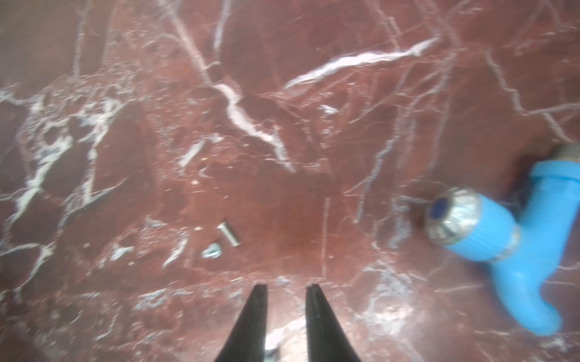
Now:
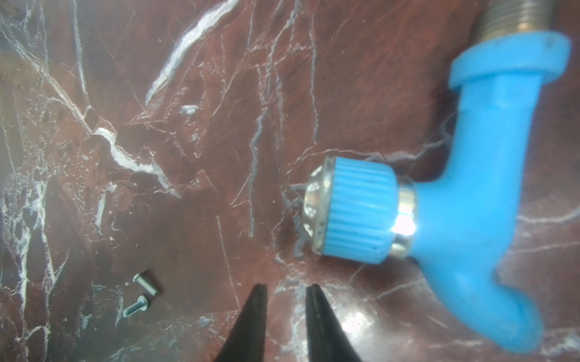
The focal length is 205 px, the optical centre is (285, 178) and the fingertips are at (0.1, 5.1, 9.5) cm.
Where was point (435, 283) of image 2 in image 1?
[500, 285]
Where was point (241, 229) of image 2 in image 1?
[347, 214]
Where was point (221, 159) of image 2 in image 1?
[346, 157]
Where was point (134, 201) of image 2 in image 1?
[239, 159]
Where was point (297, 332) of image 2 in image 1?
[374, 305]
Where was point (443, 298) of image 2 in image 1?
[505, 295]
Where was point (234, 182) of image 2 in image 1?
[352, 178]
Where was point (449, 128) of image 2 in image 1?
[521, 197]
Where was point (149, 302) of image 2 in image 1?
[223, 251]
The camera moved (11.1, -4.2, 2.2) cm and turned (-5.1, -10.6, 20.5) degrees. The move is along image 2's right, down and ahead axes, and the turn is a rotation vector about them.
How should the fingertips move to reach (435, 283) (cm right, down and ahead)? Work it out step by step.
In image 1: (500, 285)
Lens distortion: small
With the camera's turn undone = (500, 285) rotated by (5.1, 10.6, -20.5) degrees = (621, 181)
Parallax in x = 621 − 435 = 186 px
Pixels from centre = 621 − 285 = 336 px
Depth = (focal length × move right − pixels from centre × move ahead) ÷ parallax = (205 × 11.1 − 336 × 2.2) ÷ 186 = (2275.5 − 739.2) ÷ 186 = 1536.3 ÷ 186 = 8.3 cm
Right of the camera ≈ 6.1 cm
Down from the camera ≈ 4.0 cm
From the fingertips = (right, down, depth) − fingertips = (6.1, 4.0, 8.3) − (0.1, 5.1, 9.5) = (6.0, -1.1, -1.2) cm
Between the fingers? no
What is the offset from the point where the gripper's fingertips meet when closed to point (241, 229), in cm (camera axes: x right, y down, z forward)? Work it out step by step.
In image 1: (347, 214)
Lens distortion: small
With the camera's turn undone = (347, 214) rotated by (5.1, 10.6, -20.5) degrees = (396, 165)
Parallax in x = 396 − 241 = 155 px
Pixels from centre = 396 − 285 = 111 px
Depth = (focal length × move right − pixels from centre × move ahead) ÷ parallax = (205 × 11.1 − 111 × 2.2) ÷ 155 = (2275.5 − 244.2) ÷ 155 = 2031.3 ÷ 155 = 13.1 cm
Right of the camera ≈ -2.8 cm
Down from the camera ≈ 3.1 cm
From the fingertips = (right, down, depth) − fingertips = (-2.8, 3.1, 13.1) − (0.1, 5.1, 9.5) = (-2.9, -2.0, 3.6) cm
Between the fingers? no
